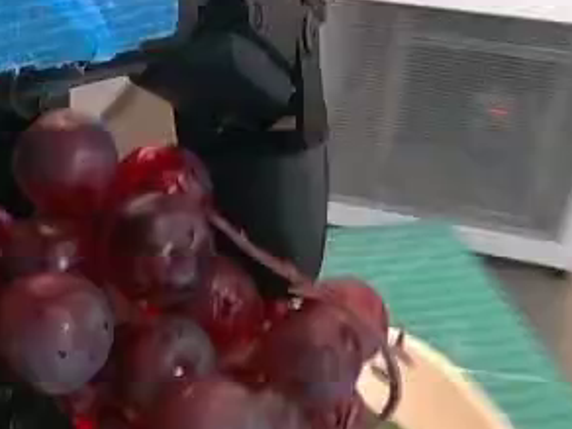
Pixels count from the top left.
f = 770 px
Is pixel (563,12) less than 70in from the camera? yes
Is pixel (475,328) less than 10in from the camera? no
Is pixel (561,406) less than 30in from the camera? yes
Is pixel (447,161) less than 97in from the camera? yes
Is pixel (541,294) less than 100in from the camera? yes
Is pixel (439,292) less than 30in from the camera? yes
